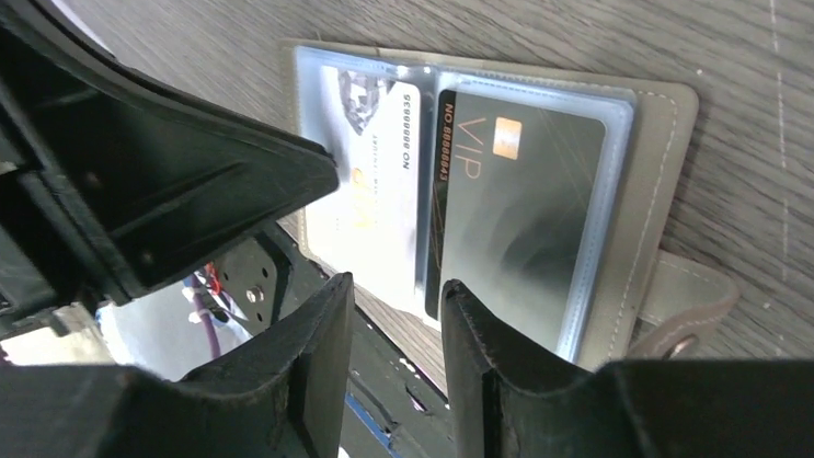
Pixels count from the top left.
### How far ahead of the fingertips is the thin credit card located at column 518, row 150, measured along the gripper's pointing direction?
Around 23 mm to go.

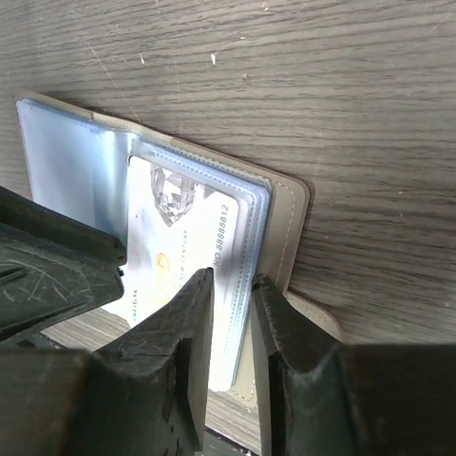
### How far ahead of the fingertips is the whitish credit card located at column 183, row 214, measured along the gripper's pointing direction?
Around 22 mm to go.

